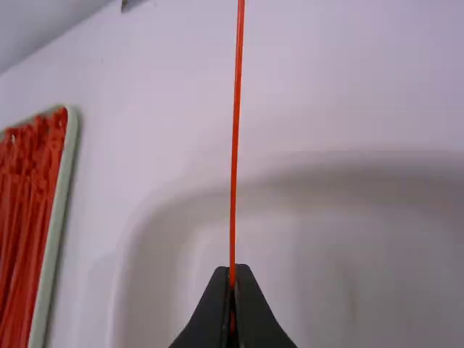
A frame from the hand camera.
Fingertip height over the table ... 7 centimeters
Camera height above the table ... 16 centimeters
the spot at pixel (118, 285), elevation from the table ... 4 centimeters
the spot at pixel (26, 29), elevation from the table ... 2 centimeters
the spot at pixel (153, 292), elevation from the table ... 2 centimeters
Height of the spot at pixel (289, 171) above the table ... 4 centimeters
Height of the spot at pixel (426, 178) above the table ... 3 centimeters
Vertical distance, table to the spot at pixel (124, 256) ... 4 centimeters
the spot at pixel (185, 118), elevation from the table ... 0 centimeters
